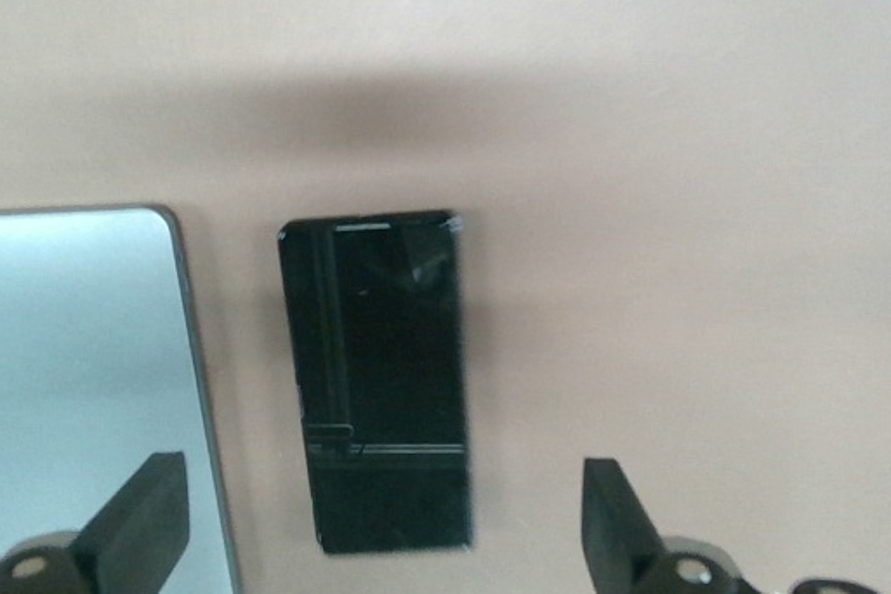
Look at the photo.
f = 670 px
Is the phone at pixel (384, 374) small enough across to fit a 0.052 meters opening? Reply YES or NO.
NO
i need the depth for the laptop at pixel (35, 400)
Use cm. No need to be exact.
In this image, the depth of the laptop at pixel (35, 400) is roughly 28 centimeters.
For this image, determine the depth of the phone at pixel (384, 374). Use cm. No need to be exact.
Measured from the camera, the phone at pixel (384, 374) is 28 centimeters away.
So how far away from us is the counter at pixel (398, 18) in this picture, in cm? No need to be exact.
The z-distance from the camera to the counter at pixel (398, 18) is 25 centimeters.
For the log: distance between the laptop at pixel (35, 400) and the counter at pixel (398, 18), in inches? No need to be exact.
The counter at pixel (398, 18) lies at a distance from the laptop at pixel (35, 400) of about 9 inches.
